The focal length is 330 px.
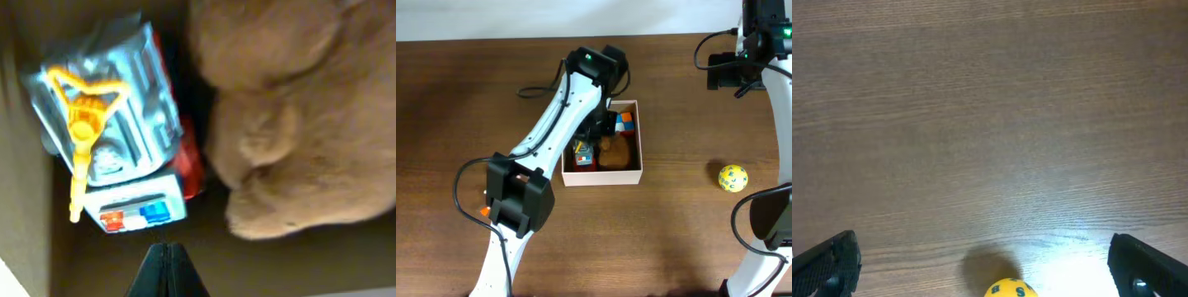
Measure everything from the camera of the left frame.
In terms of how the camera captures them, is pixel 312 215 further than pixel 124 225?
No

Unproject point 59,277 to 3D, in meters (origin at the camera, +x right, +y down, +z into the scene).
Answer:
(-0.068, 0.063, 0.156)

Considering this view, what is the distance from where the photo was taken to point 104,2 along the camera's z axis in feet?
0.502

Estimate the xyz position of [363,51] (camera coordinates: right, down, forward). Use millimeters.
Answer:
(50, -30, 103)

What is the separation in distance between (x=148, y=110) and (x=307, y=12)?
0.060 meters

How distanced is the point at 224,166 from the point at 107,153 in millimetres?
46

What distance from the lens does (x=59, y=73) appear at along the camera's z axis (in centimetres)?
10.1

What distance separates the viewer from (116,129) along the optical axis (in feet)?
0.387

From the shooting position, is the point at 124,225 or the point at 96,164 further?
the point at 124,225

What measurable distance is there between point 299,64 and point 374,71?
0.074 feet

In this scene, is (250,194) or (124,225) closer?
(250,194)

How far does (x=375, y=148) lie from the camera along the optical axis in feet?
0.366

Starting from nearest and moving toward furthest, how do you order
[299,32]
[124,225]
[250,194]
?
[299,32] < [250,194] < [124,225]

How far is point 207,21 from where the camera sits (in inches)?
4.23

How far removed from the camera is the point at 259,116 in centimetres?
10.9

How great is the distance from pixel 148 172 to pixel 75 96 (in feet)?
0.135

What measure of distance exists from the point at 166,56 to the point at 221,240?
0.323ft

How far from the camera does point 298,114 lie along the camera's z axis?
0.107 m

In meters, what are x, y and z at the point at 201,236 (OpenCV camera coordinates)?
(0.001, 0.046, 0.174)

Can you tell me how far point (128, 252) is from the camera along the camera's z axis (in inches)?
6.81

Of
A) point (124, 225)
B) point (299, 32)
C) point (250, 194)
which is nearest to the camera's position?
point (299, 32)

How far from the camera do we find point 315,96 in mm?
106

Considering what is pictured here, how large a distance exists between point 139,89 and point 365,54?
0.073 metres
